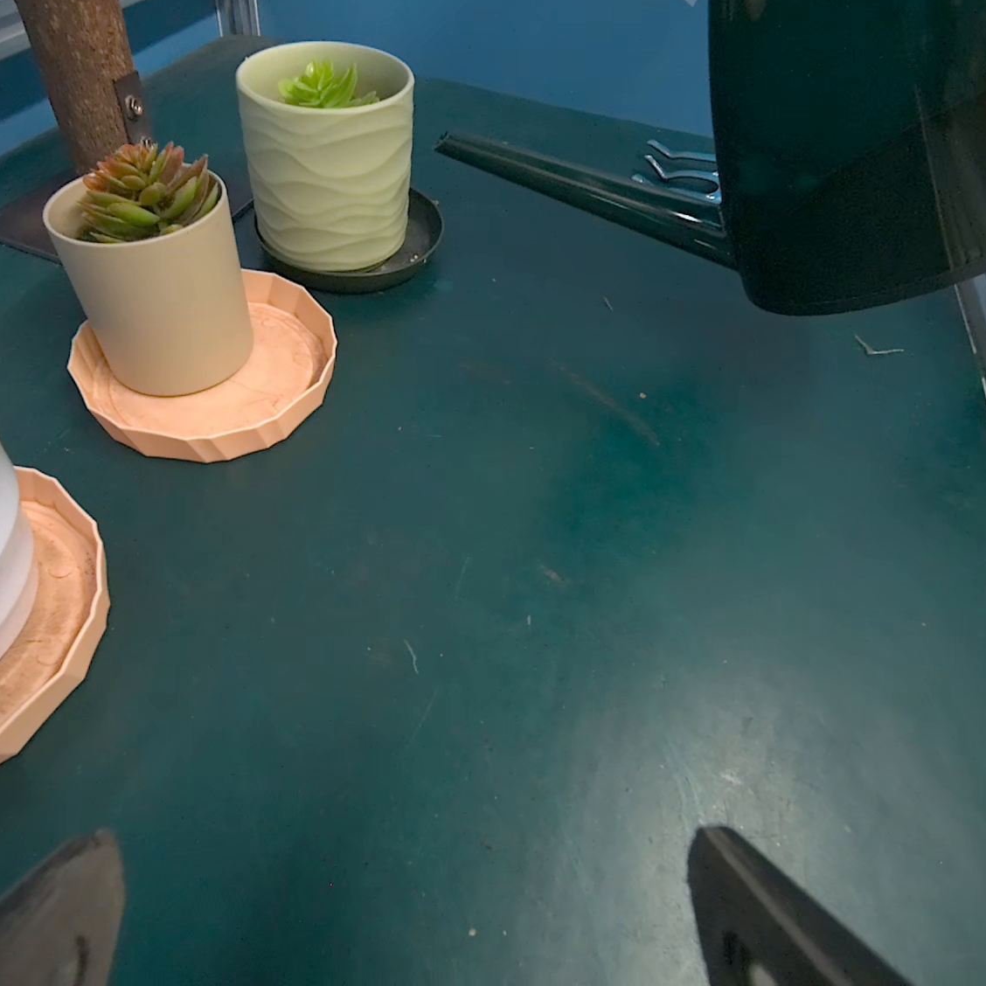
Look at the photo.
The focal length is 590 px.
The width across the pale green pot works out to 10.0 centimetres.
